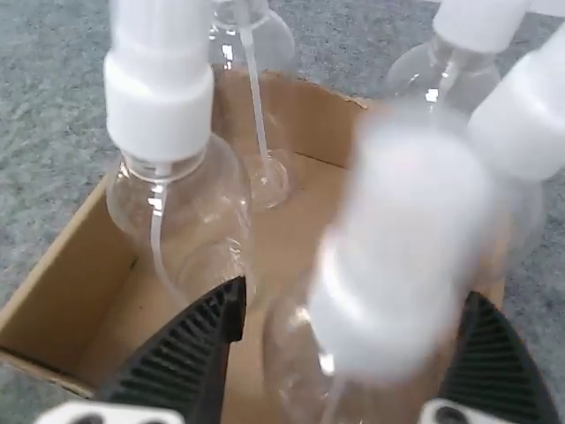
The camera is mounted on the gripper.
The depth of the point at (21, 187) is 21.0cm.
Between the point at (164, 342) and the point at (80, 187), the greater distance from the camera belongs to the point at (80, 187).
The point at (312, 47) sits 28.1cm from the camera.
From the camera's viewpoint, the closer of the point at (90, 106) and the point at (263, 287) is the point at (263, 287).
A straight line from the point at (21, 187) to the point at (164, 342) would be 15.9cm long.
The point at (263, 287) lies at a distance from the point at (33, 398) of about 10.4cm.
